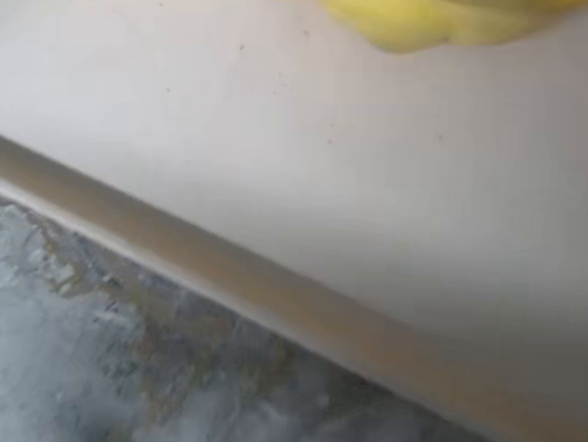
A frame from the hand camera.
Operator: what's the real distance the point at (411, 88) to the point at (48, 401)
In inches, please.
Robot: That's roughly 3.9 in.
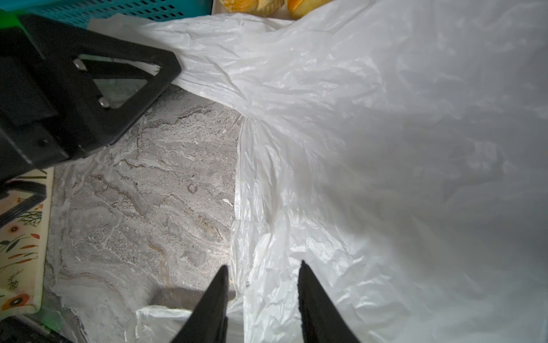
Operator: what's the real distance the point at (295, 266) to the point at (164, 201)
In inches, please.
Robot: That's roughly 7.1 in.
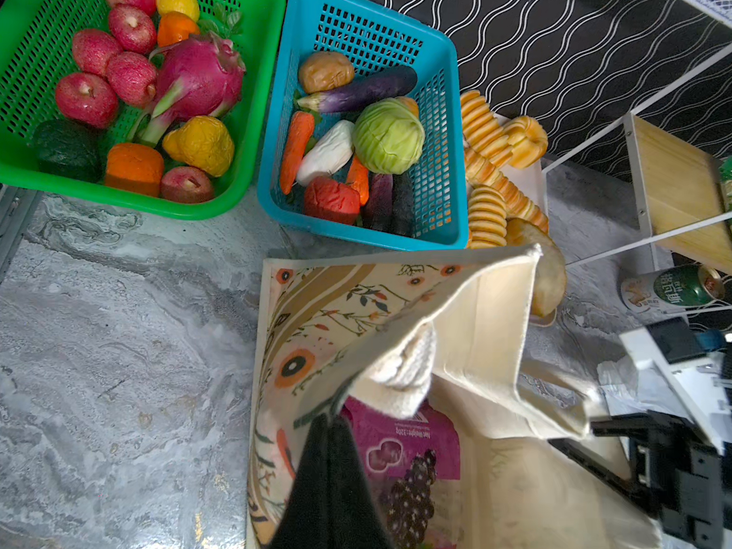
Operator: what's the real distance the point at (90, 120) to the point at (576, 38)
In inches, please.
Robot: That's roughly 27.1 in.
